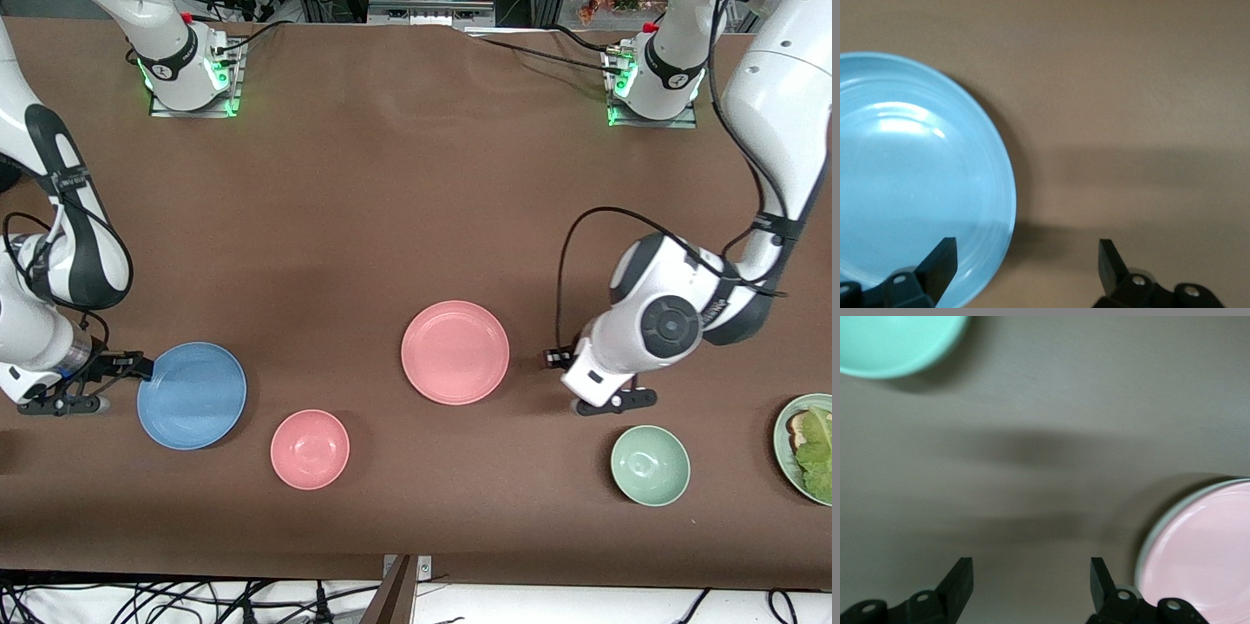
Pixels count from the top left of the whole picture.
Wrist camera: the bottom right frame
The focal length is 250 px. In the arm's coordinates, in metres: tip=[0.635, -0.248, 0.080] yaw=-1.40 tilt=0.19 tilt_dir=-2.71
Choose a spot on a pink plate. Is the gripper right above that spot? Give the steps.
Pink plate: pixel (1205, 560)
Spot straight below the gripper: (1032, 510)
Error right in the picture ≈ 0.188 m
Error up in the picture ≈ -0.064 m
Picture right, in the arm's axes = (cos(yaw), sin(yaw)) = (cos(-1.40), sin(-1.40)) = (0.170, -0.985)
Picture up, in the arm's axes = (-sin(yaw), cos(yaw)) = (0.985, 0.170)
Move = error right × picture right + error up × picture up = 0.188 × (0.170, -0.985) + (-0.064) × (0.985, 0.170) = (-0.031, -0.196) m
New position = tip + move = (0.635, -0.248) + (-0.031, -0.196) = (0.604, -0.444) m
Length of the move = √((-0.031)² + (-0.196)²) = 0.198 m
Lined up (within 0.02 m)? 0.198 ≥ 0.02, so no
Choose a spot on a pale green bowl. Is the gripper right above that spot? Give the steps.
Pale green bowl: pixel (891, 342)
Spot straight below the gripper: (1032, 510)
Error right in the picture ≈ -0.104 m
Error up in the picture ≈ 0.152 m
Picture right, in the arm's axes = (cos(yaw), sin(yaw)) = (cos(-1.40), sin(-1.40)) = (0.170, -0.985)
Picture up, in the arm's axes = (-sin(yaw), cos(yaw)) = (0.985, 0.170)
Move = error right × picture right + error up × picture up = -0.104 × (0.170, -0.985) + 0.152 × (0.985, 0.170) = (0.132, 0.128) m
New position = tip + move = (0.635, -0.248) + (0.132, 0.128) = (0.767, -0.120) m
Length of the move = √(0.132² + 0.128²) = 0.184 m
Lined up (within 0.02 m)? 0.184 ≥ 0.02, so no
